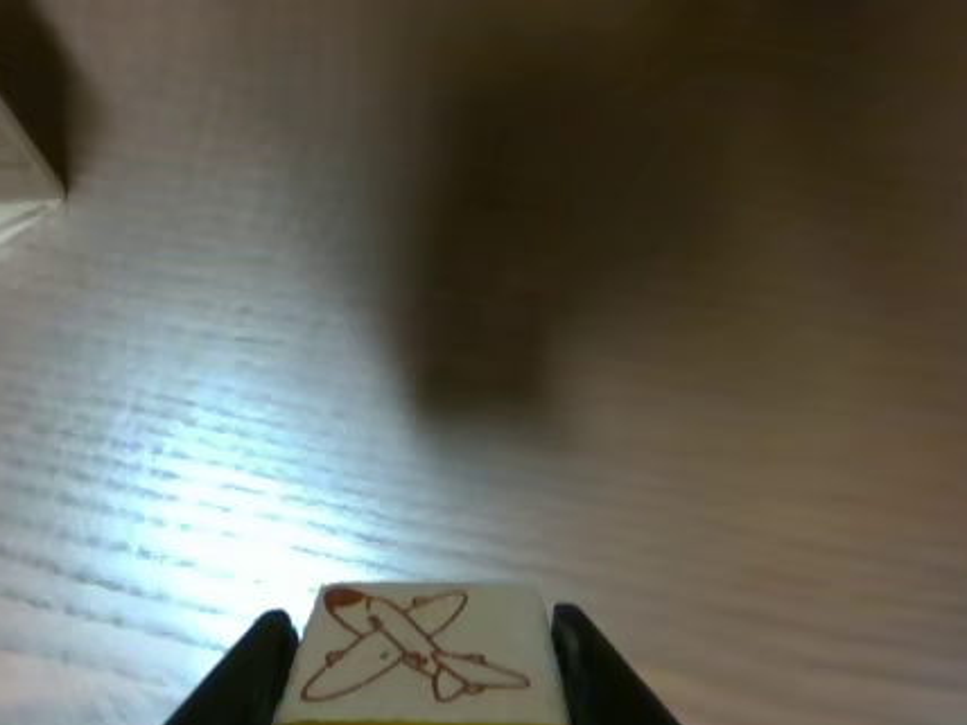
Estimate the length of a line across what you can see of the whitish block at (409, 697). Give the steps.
Actual size ≈ 2.9 cm
Edges: (283, 697), (561, 697)
Apparent size = 561 − 283 = 278 px
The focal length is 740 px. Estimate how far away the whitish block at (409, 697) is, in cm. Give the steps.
Depth = focal length × actual size / apparent size = 740 × 2.9 / 278 = 7.7 cm
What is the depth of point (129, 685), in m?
0.157
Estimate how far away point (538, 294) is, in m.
0.133
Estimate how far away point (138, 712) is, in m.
0.159
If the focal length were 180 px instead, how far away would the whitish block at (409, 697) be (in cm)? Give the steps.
Depth = focal length × actual size / apparent size = 180 × 2.9 / 278 = 1.9 cm
